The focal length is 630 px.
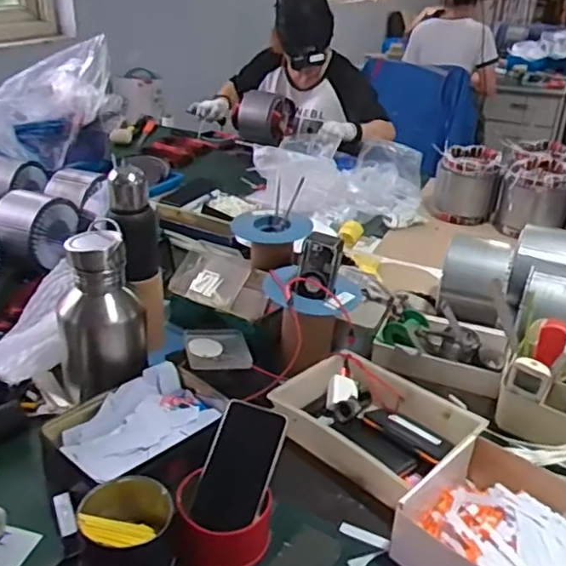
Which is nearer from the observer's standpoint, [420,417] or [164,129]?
[420,417]

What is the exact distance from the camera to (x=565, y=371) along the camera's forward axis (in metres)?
0.892

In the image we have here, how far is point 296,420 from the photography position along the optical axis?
34.10 inches

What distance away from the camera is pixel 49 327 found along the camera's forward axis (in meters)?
1.028

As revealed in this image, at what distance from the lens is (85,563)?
27.28 inches

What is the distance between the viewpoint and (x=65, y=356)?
3.223 feet

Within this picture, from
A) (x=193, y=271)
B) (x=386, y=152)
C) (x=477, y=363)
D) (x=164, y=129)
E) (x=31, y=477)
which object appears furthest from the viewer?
(x=164, y=129)

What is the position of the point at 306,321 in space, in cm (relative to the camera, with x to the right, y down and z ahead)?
(3.8, 6.1, 100.4)

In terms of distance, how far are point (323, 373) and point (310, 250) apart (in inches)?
7.38

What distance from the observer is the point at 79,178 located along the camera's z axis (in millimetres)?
1450

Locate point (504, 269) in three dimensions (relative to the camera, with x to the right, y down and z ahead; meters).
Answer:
(0.390, -0.024, 1.120)

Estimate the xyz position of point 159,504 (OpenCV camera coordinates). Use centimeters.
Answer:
(-14.7, 26.3, 74.5)

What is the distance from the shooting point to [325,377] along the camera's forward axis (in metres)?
0.952

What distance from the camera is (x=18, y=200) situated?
4.502ft

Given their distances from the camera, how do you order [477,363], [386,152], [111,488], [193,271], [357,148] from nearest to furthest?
1. [111,488]
2. [477,363]
3. [193,271]
4. [386,152]
5. [357,148]

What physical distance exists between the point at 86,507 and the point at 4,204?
87.0 cm

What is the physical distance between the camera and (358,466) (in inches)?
32.08

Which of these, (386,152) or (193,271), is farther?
(386,152)

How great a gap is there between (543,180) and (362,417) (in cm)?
91.0

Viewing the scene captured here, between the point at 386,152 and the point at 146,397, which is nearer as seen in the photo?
the point at 146,397

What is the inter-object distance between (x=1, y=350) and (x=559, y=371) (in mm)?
852

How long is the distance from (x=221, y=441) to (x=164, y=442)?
11.8 centimetres

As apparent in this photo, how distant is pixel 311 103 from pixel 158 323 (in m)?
1.290
